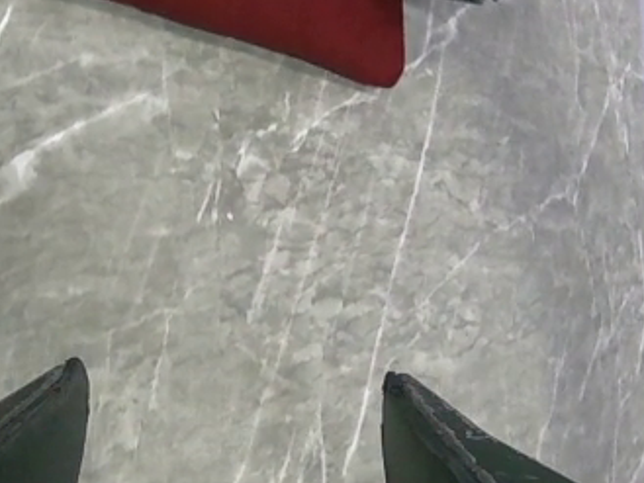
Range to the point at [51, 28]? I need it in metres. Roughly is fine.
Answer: About 0.36 m
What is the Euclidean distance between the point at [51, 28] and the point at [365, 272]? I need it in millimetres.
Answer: About 242 mm
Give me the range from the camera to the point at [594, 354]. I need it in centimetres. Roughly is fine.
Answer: About 72 cm
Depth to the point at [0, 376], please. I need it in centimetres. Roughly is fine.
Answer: About 32 cm
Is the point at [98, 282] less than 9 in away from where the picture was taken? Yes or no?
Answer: No
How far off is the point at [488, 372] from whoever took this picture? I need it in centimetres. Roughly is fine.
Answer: About 59 cm
